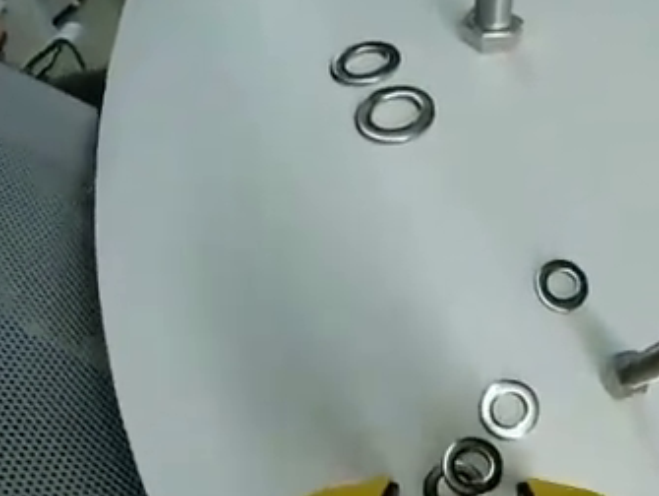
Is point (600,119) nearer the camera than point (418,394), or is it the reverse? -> point (418,394)
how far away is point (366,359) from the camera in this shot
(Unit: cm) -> 13.9 centimeters
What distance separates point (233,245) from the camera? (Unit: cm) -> 17.7 centimeters
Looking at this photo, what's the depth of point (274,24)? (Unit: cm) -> 25.4 centimeters
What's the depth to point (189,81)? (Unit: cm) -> 24.8 centimeters
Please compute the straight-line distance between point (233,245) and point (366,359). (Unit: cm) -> 7.7 centimeters
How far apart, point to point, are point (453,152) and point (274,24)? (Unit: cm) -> 16.9 centimeters
